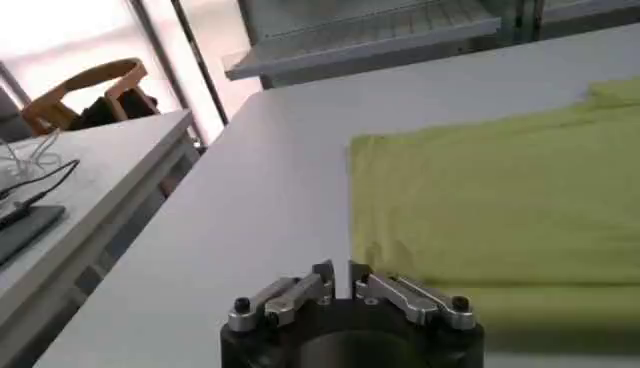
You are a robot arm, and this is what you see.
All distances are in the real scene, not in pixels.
<question>How far is it from the spot at [187, 326] over to the spot at [151, 252]?</question>
<answer>14.3 cm</answer>
<question>Estimate how far from the lens the spot at [187, 326] is.</question>
<answer>27.5 cm</answer>
<question>Which is closer to the camera if you compare the spot at [151, 252] and the spot at [209, 337]?</question>
<answer>the spot at [209, 337]</answer>
<question>How far is the spot at [306, 73] from where the picture was taken?</question>
<answer>123.0 cm</answer>
<question>How far away from the viewer does the spot at [224, 288] sit?</question>
<answer>31.9 cm</answer>
<question>From where this photo was taken, how far away is the spot at [153, 276]?</question>
<answer>33.9 cm</answer>
